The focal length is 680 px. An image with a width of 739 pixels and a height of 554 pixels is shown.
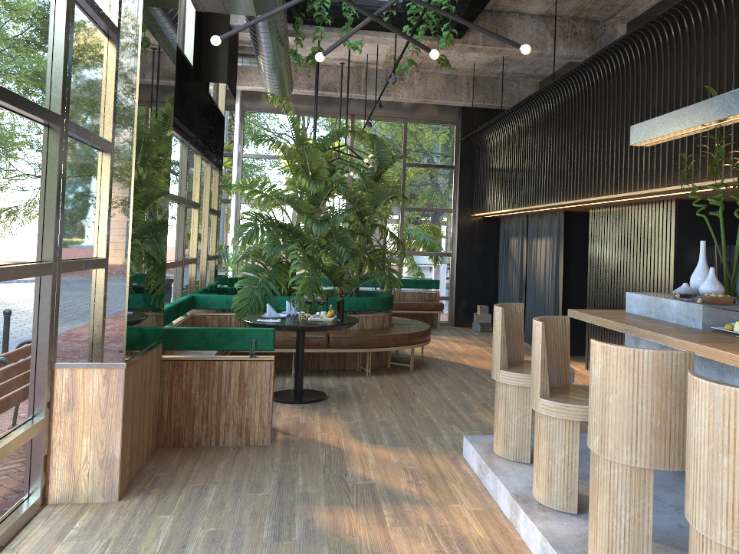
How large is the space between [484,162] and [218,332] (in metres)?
7.52

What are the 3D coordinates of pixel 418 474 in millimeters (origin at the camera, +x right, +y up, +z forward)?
(333, -1289, 4564)

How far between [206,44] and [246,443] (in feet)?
15.9

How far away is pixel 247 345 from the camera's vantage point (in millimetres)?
5152

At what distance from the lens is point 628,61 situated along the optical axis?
6235 millimetres

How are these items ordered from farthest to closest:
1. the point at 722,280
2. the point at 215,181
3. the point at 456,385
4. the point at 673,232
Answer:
the point at 215,181 > the point at 456,385 > the point at 673,232 > the point at 722,280

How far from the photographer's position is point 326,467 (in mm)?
4693

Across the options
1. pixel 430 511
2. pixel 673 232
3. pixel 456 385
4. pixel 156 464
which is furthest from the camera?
pixel 456 385

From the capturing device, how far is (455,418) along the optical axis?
598cm

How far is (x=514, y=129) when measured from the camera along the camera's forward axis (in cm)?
985

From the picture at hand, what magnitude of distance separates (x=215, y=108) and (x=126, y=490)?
4.85 metres

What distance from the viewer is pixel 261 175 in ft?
40.0

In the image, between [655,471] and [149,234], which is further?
[149,234]

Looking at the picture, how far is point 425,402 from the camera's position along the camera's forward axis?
6.56 metres

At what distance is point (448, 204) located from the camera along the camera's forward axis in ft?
41.1

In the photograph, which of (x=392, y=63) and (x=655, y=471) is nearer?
(x=655, y=471)

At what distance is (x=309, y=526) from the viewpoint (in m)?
3.77

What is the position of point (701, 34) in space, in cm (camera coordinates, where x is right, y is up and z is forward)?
(262, 191, 504)

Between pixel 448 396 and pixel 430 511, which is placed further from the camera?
pixel 448 396

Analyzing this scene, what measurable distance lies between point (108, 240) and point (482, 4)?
4.72 meters

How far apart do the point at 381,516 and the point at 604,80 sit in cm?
498

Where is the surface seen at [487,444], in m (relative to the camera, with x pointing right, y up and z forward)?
(0.82, -1.15, 4.75)

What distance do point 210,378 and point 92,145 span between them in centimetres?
191
